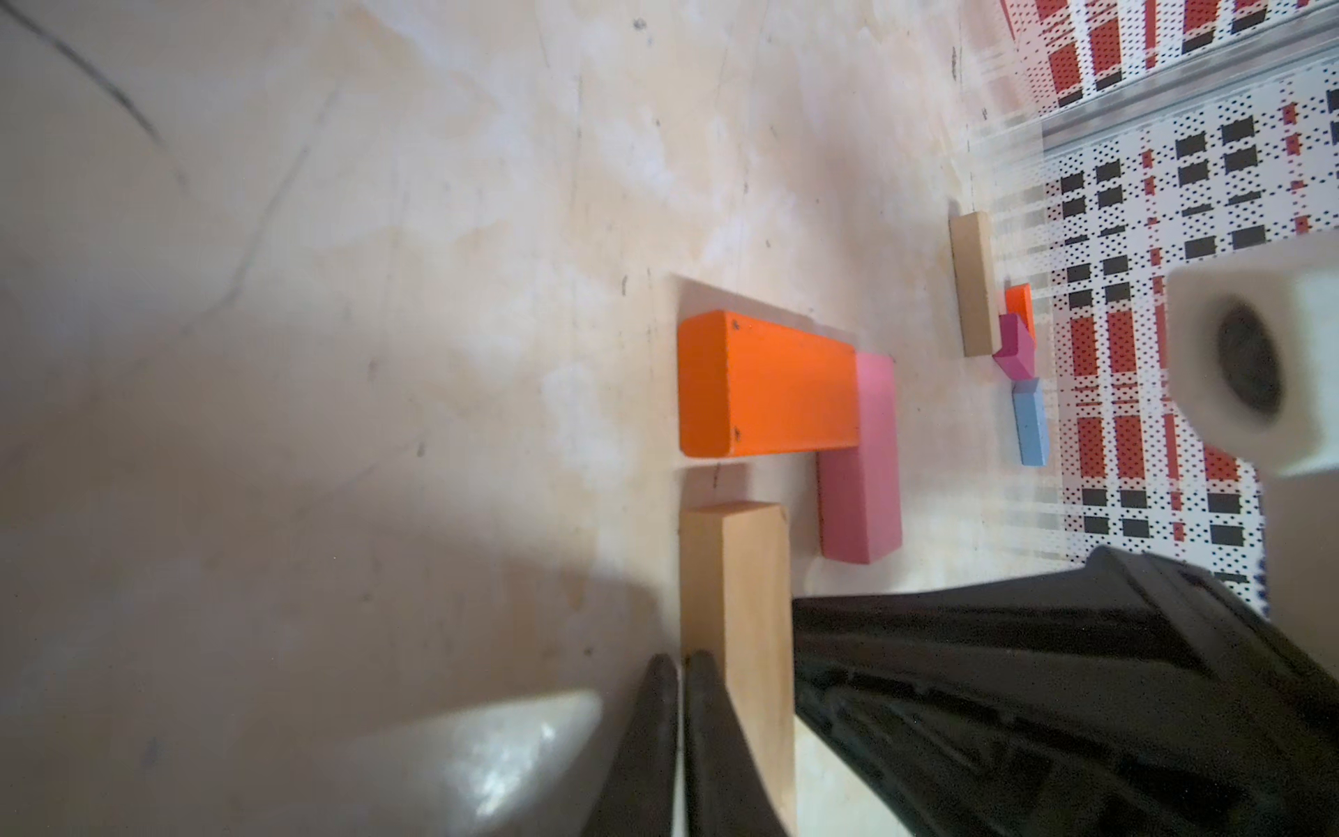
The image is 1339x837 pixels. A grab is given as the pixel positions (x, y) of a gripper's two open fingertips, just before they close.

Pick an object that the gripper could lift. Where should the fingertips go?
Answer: [[793, 305], [797, 490]]

